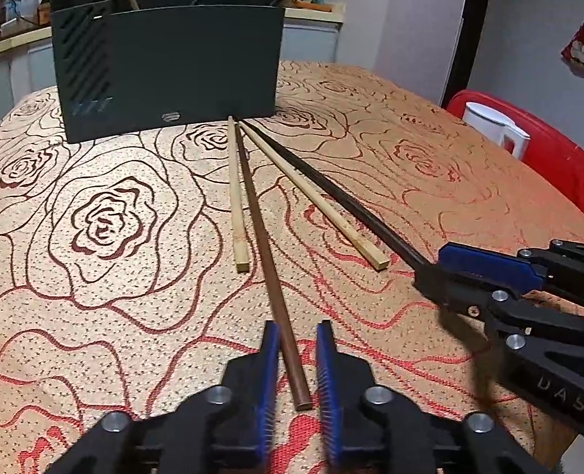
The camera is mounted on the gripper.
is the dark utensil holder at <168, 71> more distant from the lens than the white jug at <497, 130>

No

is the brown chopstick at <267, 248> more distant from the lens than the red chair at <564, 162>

No

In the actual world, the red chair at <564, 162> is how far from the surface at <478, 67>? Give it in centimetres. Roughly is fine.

Just about 178 centimetres.

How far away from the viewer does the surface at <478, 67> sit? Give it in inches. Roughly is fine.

Close to 74 inches.

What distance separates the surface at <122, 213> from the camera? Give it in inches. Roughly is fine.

The camera is 7 inches from the surface at <122, 213>.

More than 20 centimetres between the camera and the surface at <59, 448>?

No

